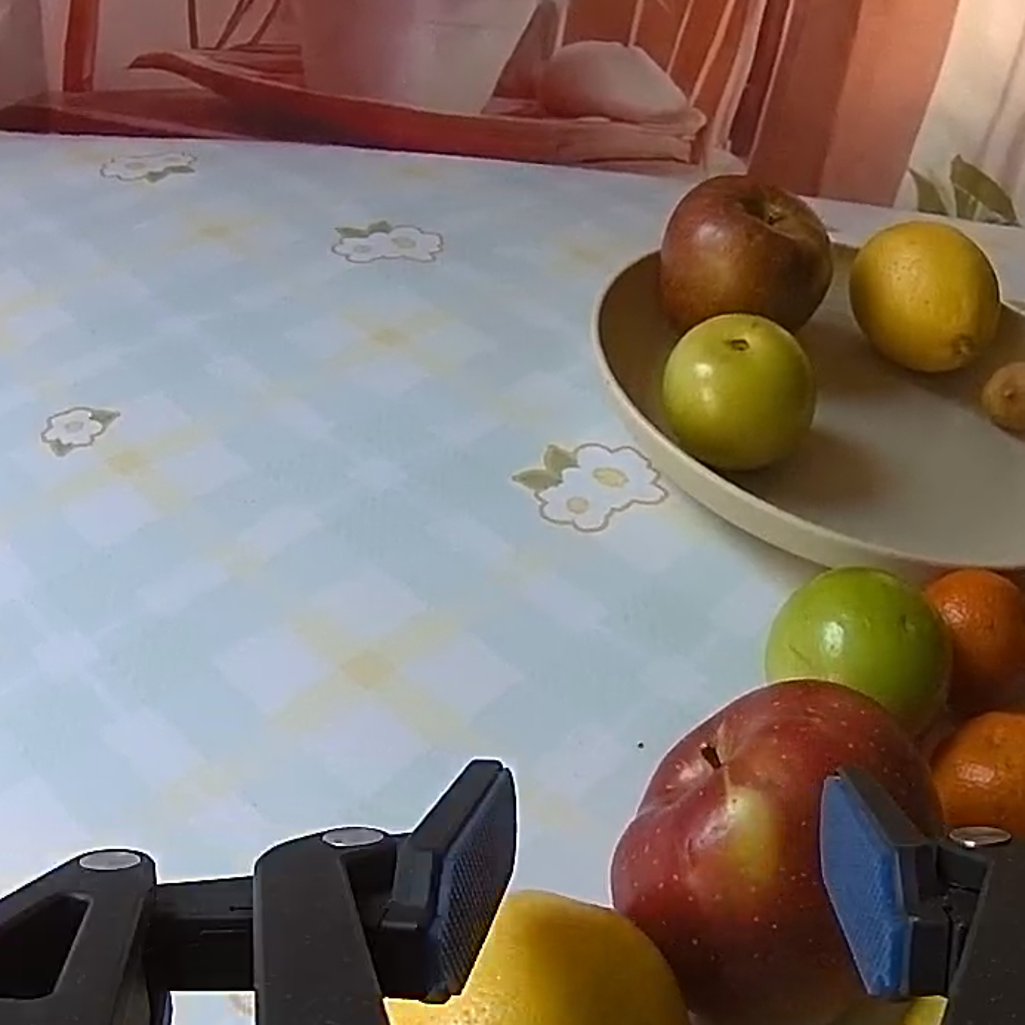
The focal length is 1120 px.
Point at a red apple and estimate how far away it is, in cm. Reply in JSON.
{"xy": [738, 243], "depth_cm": 35.7}
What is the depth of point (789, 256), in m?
0.362
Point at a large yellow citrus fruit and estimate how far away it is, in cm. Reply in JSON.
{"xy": [919, 283], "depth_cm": 38.6}
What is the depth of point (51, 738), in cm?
22.4
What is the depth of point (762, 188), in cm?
37.9
